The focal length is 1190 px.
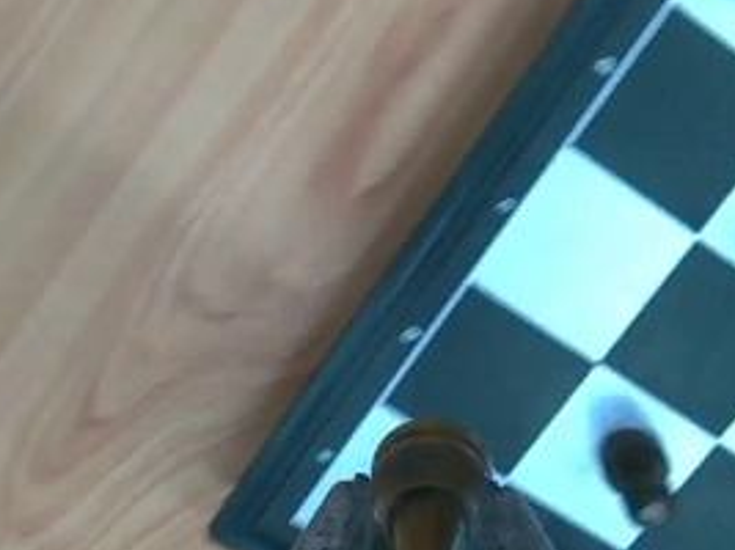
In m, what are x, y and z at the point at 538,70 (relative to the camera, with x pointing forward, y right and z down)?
(0.246, 0.035, -0.042)

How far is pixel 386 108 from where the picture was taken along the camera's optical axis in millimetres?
269

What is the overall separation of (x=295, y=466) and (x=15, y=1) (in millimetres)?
118

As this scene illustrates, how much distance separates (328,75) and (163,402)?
0.293 feet

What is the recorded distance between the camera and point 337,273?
0.924ft

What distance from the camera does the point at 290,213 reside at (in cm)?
27.7

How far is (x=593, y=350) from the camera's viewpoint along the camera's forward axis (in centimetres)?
26.5

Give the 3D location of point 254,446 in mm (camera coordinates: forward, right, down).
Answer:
(296, -28, 43)

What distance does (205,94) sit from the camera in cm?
26.9

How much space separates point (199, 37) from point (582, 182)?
0.088 meters

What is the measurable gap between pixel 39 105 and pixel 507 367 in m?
0.118

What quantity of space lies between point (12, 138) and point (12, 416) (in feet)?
0.225

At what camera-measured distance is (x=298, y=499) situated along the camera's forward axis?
10.90 inches

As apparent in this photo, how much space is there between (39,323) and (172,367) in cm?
3.2

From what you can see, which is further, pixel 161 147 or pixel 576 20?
pixel 161 147

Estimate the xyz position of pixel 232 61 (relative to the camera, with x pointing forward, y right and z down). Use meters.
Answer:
(0.266, -0.029, -0.046)

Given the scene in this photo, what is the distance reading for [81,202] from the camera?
277 mm

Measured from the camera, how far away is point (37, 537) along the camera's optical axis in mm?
304

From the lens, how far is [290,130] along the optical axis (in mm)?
271
